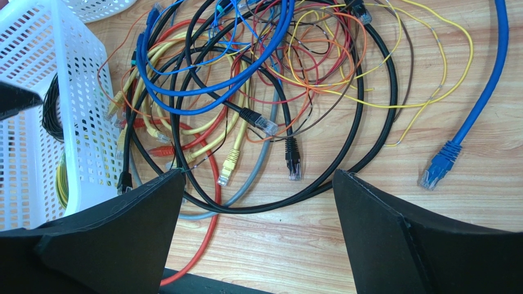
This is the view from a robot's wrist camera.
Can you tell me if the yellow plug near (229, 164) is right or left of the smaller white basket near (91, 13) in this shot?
Right.
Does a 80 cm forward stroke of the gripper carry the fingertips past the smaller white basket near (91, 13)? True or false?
True.
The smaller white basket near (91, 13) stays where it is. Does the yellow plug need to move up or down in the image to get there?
Up.
